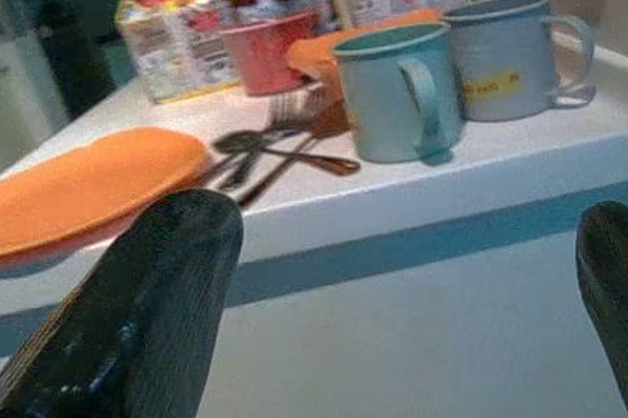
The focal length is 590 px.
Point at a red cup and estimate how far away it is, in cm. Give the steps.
Pixel: (259, 46)
Edges: (267, 20), (282, 90)
Size in pixels = sqrt((282 - 267)^2 + (90 - 20)^2) = 72 px
True size ≈ 8.1 cm
Depth = focal length * true size / size in pixels = 590 * 8.1 / 72 = 66.4 cm
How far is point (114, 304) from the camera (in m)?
0.066
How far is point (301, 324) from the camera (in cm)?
42.9
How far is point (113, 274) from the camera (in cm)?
7.1
